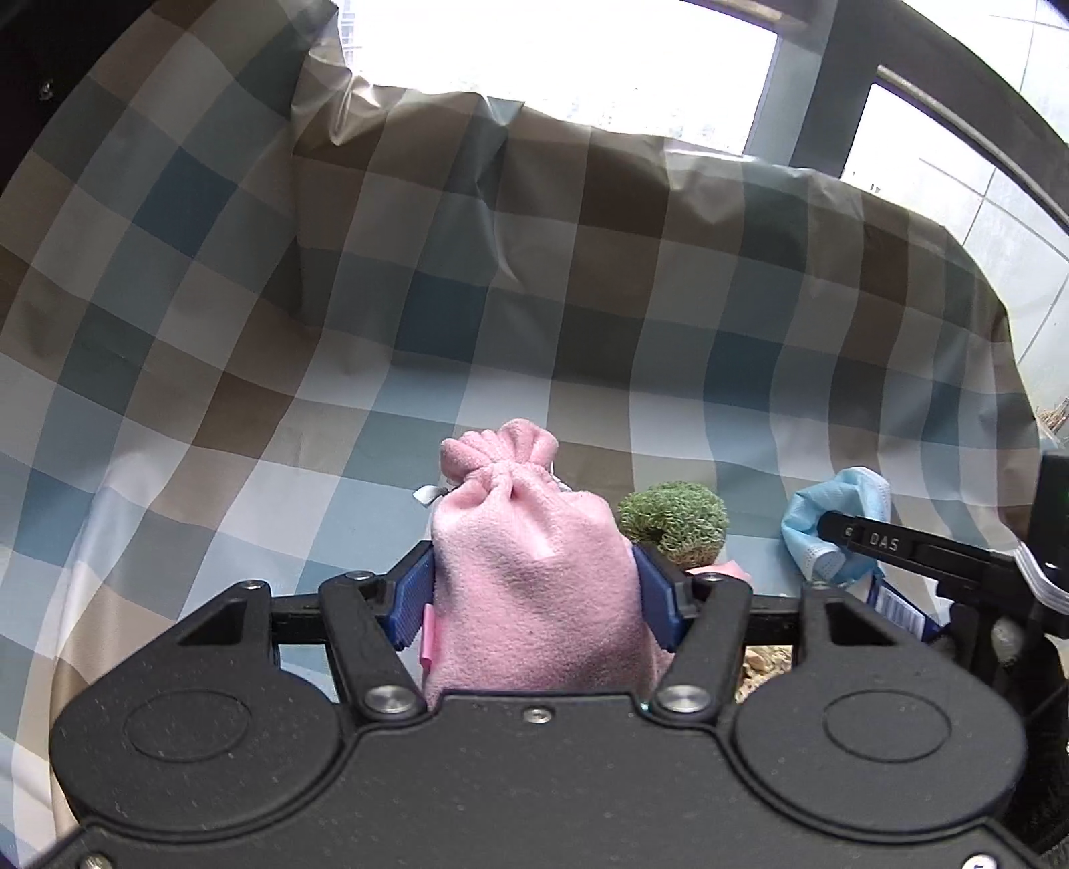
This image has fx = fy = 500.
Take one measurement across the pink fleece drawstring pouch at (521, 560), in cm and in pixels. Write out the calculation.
Physical size: about 5.2 cm
Endpoints: (436, 564), (633, 556)
Size in pixels = sqrt((633 - 436)^2 + (564 - 556)^2) = 197 px
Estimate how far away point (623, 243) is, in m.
0.340
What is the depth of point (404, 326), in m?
0.360
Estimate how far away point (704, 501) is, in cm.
25.0
